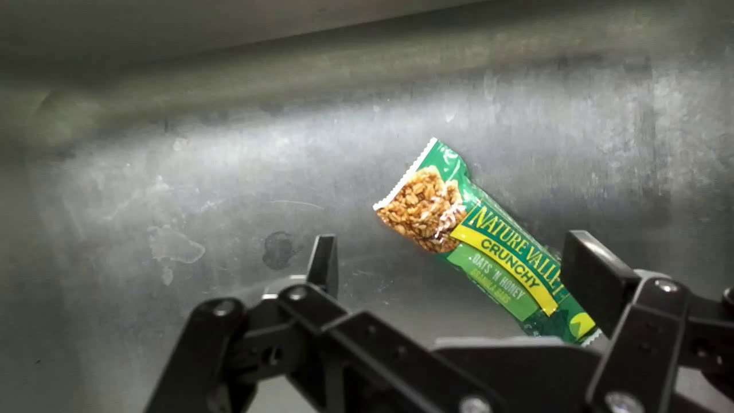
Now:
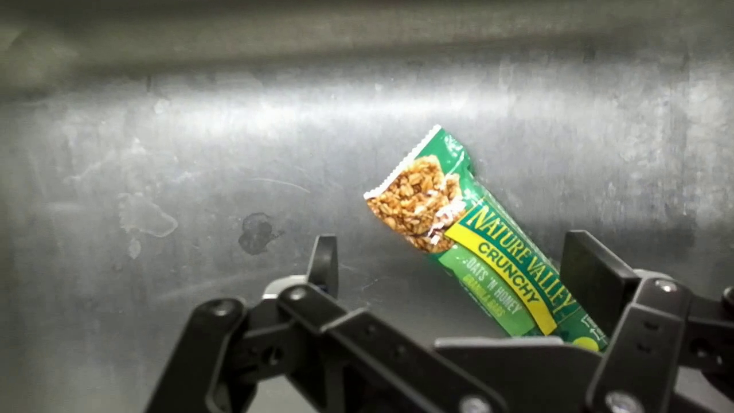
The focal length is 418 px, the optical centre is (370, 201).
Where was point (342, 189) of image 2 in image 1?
[352, 202]
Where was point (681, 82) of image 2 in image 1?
[646, 80]
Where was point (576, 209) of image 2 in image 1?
[564, 199]
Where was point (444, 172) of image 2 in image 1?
[443, 179]
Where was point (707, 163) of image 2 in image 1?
[675, 148]
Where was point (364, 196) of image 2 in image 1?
[374, 207]
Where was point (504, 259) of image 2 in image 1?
[505, 252]
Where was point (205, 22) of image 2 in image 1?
[213, 65]
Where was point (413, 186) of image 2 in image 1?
[417, 194]
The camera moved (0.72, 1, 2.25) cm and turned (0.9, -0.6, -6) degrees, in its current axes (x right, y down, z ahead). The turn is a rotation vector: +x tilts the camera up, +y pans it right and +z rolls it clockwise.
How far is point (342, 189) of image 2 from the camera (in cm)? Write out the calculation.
Same point in image 1: (352, 202)
Lens distortion: small
Without the rotation = (352, 202) rotated by (-0.9, 0.6, 6) degrees = (356, 207)
Disparity in y = 207 - 189 = 18 px
Pixels from centre = 207 - 201 = 6 px
Depth = (focal length · move down - pixels from centre · move ahead) / disparity = (418 · 1 - 6 · 2.25) / 18 = (418 - 13.5) / 18 = 404.5 / 18 = 22.5 cm
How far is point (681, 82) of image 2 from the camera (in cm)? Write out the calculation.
Same point in image 1: (646, 80)
Lens distortion: small
Without the rotation = (646, 80) rotated by (-0.9, 0.6, 6) degrees = (662, 116)
Disparity in y = 116 - 82 = 34 px
Pixels from centre = 116 - 201 = -85 px
Depth = (focal length · move down - pixels from centre · move ahead) / disparity = (418 · 1 - (-85) · 2.25) / 34 = (418 - (-191.25)) / 34 = 609.25 / 34 = 17.9 cm
